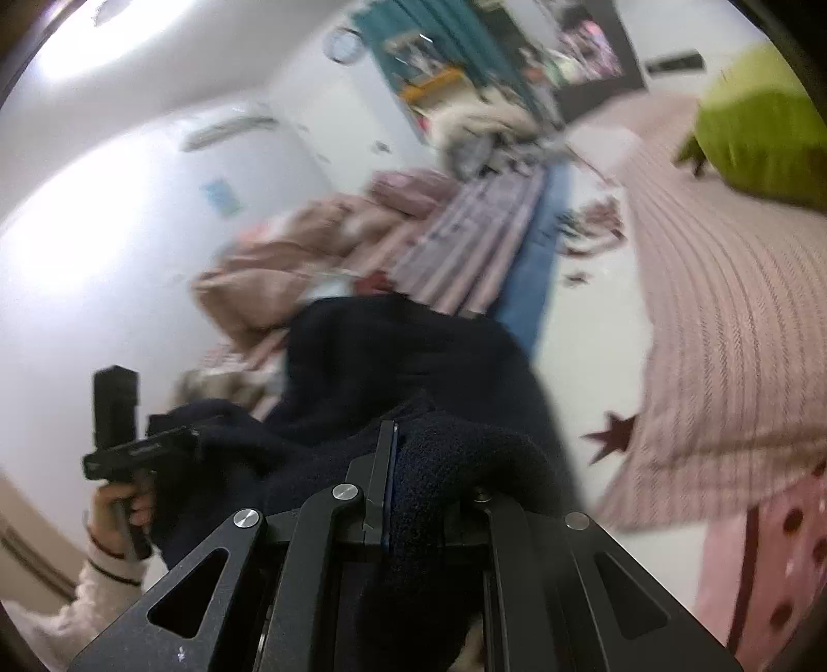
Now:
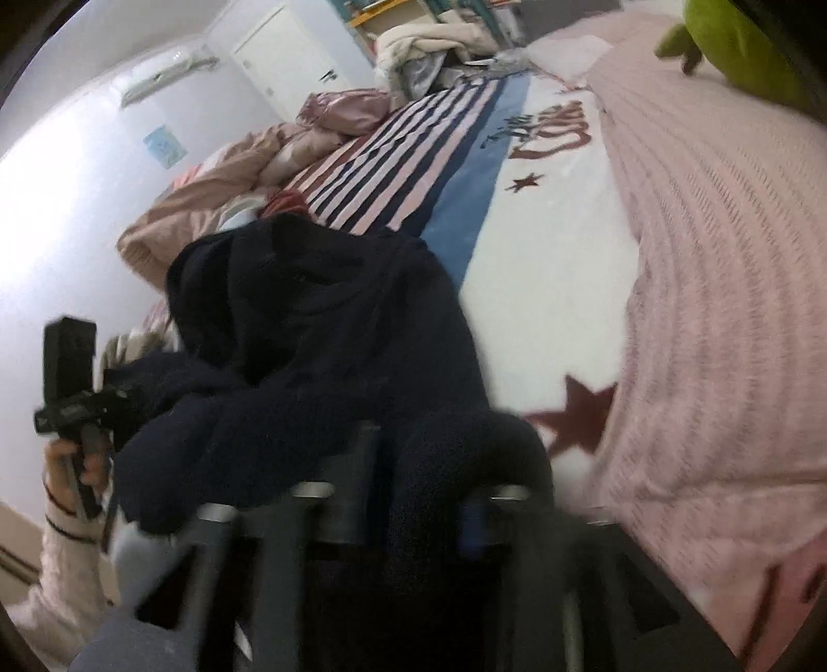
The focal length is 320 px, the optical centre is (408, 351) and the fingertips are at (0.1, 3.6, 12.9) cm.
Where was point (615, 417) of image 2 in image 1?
[638, 430]
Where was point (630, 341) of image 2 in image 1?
[645, 389]
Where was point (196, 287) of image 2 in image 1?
[310, 343]
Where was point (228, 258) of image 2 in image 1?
[339, 322]
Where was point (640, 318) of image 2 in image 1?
[650, 373]
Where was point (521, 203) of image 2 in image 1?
[575, 297]
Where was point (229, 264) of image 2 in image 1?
[340, 328]
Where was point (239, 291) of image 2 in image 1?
[355, 350]
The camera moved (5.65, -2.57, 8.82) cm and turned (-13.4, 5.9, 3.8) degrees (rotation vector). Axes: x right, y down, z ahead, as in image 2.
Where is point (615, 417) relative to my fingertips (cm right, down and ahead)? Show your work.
In image 1: (638, 430)
Lens distortion: too large to triangulate
Estimated depth ≈ 11.2 cm
Right of the camera ≈ 8.8 cm
Down from the camera ≈ 2.8 cm
From the fingertips = (right, down, depth) - fingertips = (8.8, 2.8, 11.2) - (0.1, 3.6, 12.9) = (8.7, -0.8, -1.7) cm
Between the fingers? no
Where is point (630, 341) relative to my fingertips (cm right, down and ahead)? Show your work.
In image 1: (645, 389)
Lens distortion: too large to triangulate
Estimated depth ≈ 12.5 cm
Right of the camera ≈ 10.6 cm
Down from the camera ≈ -0.4 cm
From the fingertips = (right, down, depth) - fingertips = (10.6, -0.4, 12.5) - (0.1, 3.6, 12.9) = (10.5, -4.0, -0.4) cm
Between the fingers? no
